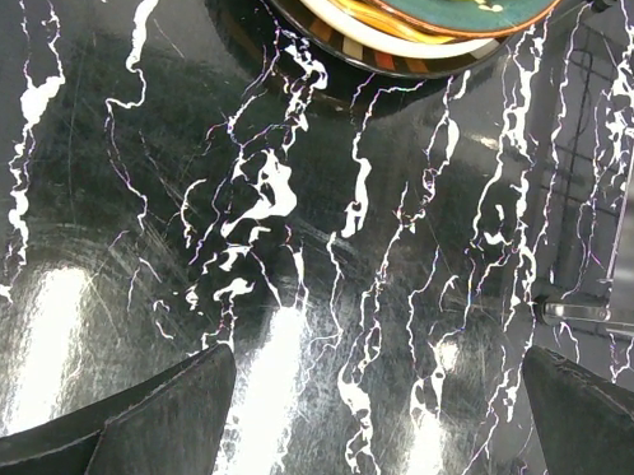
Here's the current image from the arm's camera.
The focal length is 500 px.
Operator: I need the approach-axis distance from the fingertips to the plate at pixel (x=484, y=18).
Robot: about 7.7 inches
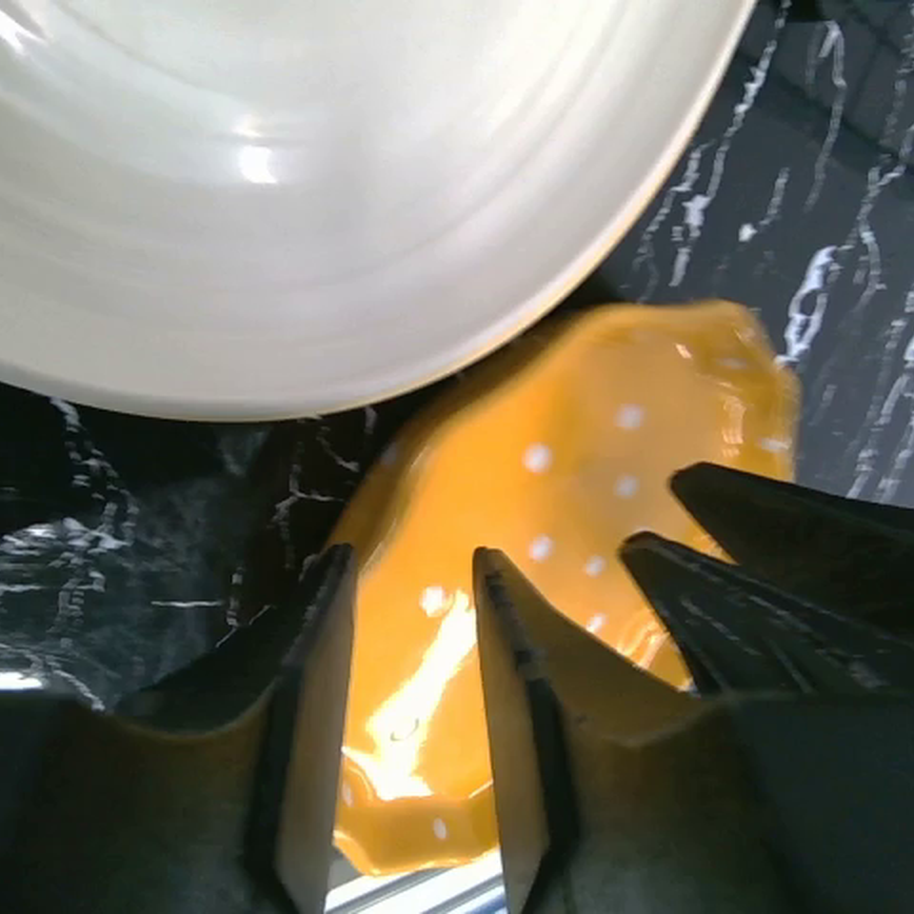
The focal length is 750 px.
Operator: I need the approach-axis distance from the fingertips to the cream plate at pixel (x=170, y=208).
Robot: about 0.9 inches
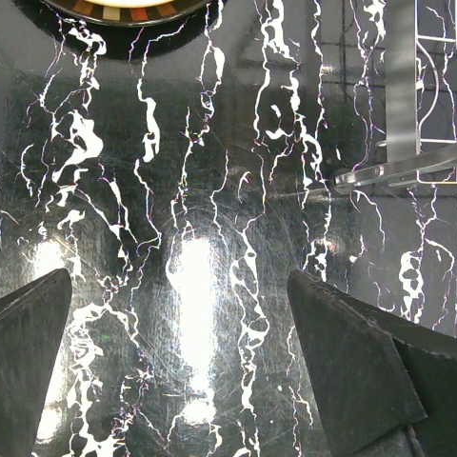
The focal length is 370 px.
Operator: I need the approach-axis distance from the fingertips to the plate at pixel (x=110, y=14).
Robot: about 8.5 inches
